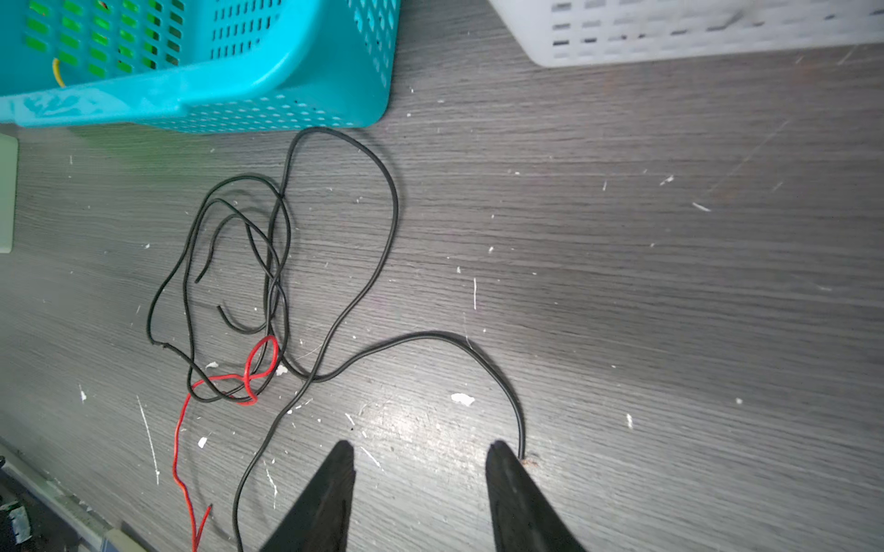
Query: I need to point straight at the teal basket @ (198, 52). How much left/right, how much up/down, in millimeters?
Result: left 191 mm, up 130 mm
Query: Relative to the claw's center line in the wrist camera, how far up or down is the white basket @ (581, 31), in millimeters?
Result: up 114 mm
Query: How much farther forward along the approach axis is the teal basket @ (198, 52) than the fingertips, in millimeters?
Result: 243 mm
